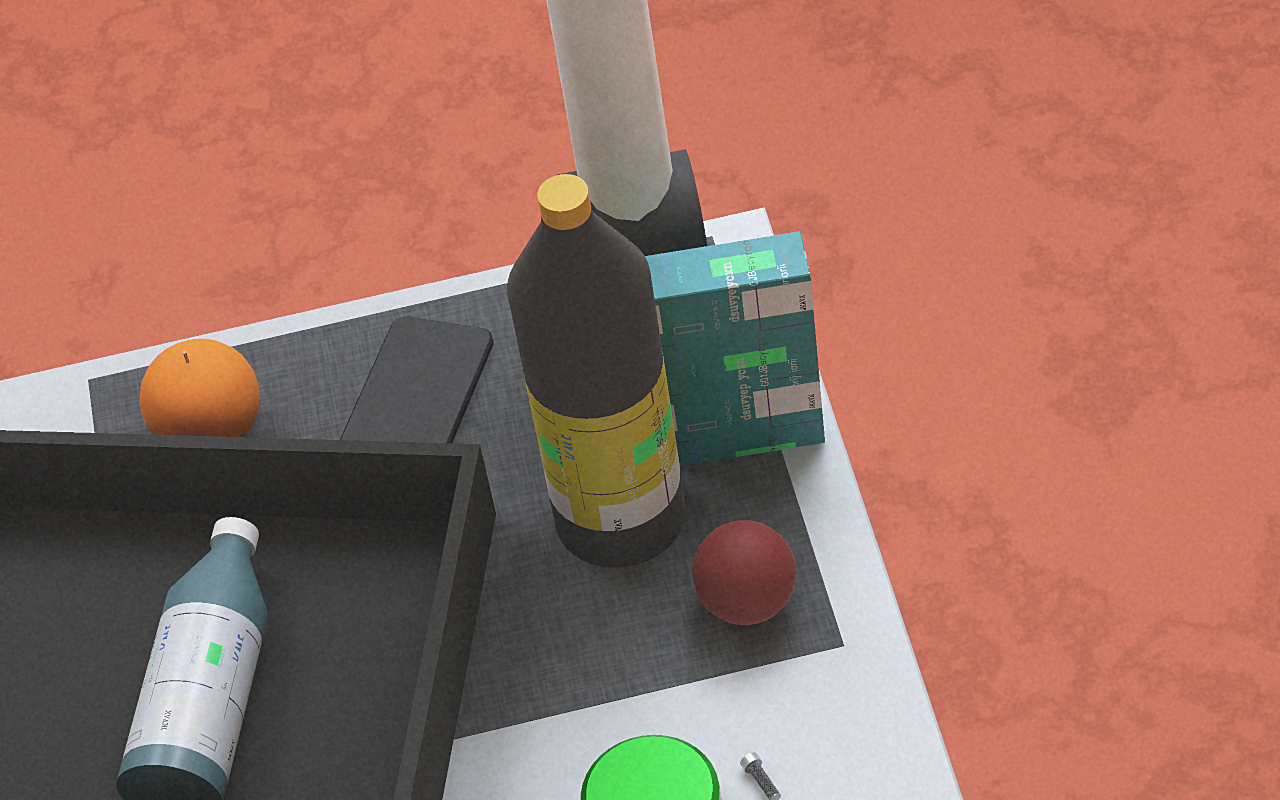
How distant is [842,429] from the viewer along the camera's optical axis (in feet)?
9.515

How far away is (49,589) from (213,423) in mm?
155

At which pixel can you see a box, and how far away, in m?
(739, 347), 1.900 m

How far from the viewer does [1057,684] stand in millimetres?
2684

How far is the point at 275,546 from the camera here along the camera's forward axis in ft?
6.475

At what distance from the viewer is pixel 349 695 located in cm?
189.0

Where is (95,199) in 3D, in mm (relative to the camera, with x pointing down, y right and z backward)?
(-219, -594, -3214)

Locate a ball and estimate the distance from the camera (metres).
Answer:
[744,572], 1.848 metres

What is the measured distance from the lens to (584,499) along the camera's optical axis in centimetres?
188.5

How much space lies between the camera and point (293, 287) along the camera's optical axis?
3.099 metres

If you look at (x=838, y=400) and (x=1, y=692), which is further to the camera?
(x=838, y=400)

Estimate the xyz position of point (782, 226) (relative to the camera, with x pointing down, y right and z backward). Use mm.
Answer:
(-182, 149, -3082)

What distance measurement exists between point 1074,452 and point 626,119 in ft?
3.607

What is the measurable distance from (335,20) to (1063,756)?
127.2 centimetres

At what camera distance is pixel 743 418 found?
1.955 m

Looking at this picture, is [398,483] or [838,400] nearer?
[398,483]

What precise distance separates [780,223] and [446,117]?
0.411 m

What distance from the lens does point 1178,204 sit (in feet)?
9.989

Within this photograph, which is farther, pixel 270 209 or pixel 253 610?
pixel 270 209
